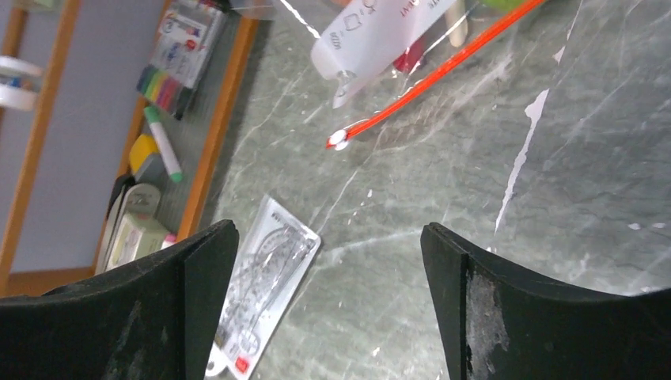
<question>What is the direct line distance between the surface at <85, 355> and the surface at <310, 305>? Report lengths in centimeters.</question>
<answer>Around 25.6cm.</answer>
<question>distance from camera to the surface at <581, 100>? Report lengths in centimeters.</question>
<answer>Around 21.8cm.</answer>
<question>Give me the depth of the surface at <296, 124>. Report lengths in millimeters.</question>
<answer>Around 340mm.</answer>
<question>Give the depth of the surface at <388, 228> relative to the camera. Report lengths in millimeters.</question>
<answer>Around 278mm.</answer>
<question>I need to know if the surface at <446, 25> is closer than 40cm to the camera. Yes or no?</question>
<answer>Yes.</answer>
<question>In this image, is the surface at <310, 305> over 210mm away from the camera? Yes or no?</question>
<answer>Yes.</answer>
